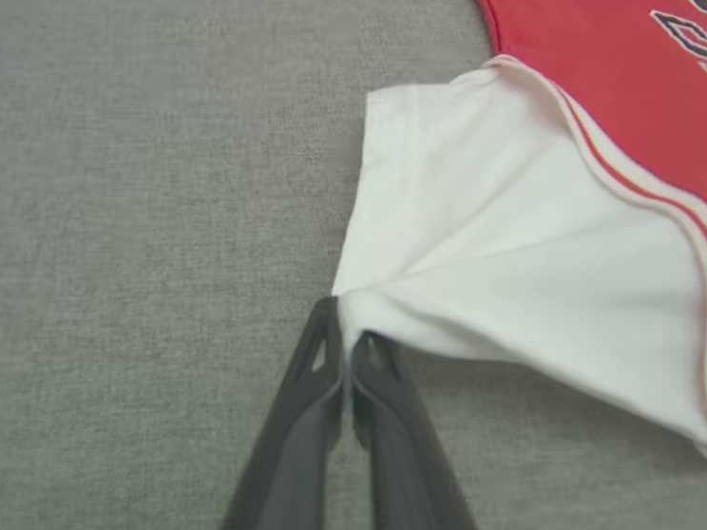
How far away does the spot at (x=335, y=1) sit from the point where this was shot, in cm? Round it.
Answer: 21cm
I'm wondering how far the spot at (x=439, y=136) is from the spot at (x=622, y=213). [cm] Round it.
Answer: 6cm
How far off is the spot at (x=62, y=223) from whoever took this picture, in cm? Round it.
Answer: 14cm
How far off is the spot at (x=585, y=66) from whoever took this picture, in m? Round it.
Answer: 0.20m
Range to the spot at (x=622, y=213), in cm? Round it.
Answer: 15cm
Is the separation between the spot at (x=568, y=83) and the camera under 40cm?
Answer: yes
